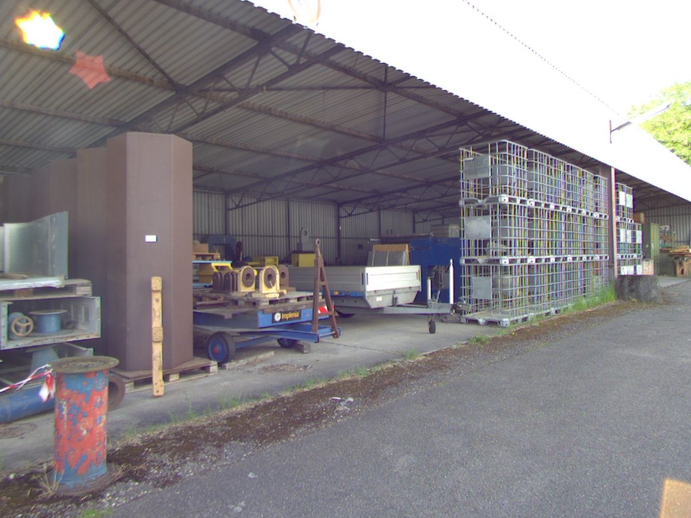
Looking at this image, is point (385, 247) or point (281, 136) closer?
point (385, 247)

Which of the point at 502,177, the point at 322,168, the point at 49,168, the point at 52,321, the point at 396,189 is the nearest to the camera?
the point at 52,321

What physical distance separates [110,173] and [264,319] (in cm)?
249

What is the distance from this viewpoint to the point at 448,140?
15316 mm

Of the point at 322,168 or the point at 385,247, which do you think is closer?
the point at 385,247

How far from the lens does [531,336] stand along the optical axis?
898 centimetres

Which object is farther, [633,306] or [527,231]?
[633,306]

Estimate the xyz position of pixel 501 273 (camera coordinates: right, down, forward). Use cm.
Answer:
(330, 28, 1125)

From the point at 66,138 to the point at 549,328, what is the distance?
12.9 meters

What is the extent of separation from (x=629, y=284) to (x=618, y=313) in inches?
148

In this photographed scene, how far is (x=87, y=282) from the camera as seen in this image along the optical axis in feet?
16.7

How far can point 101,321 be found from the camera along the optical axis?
4993mm

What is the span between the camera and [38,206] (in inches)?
295

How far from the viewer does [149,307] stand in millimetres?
5500

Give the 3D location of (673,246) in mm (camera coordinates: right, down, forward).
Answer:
(18790, -716, 30980)

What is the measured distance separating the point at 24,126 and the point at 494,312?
12120 mm

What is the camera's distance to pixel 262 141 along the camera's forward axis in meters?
16.0

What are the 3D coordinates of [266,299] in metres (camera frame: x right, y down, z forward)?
(-1.03, 0.50, 6.68)

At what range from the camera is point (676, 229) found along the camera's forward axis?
30.9 meters

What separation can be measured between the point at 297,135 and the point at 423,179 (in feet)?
31.5

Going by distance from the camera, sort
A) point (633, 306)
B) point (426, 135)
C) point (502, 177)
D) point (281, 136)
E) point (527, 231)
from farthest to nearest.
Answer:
1. point (426, 135)
2. point (281, 136)
3. point (633, 306)
4. point (527, 231)
5. point (502, 177)

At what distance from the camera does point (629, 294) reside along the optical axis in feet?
50.6

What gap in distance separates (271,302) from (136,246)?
2246 millimetres
